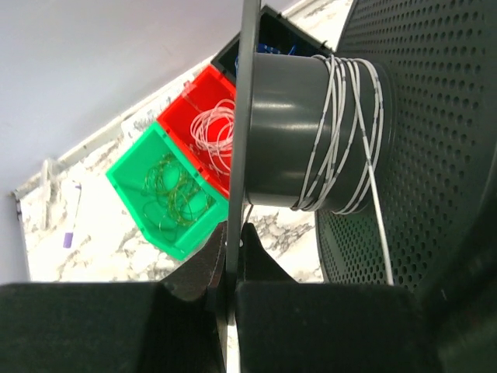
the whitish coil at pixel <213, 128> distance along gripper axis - 33.2 cm.
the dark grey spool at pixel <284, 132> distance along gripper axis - 3.1 cm.
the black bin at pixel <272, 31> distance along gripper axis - 40.5 cm.
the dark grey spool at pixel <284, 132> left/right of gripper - Right.
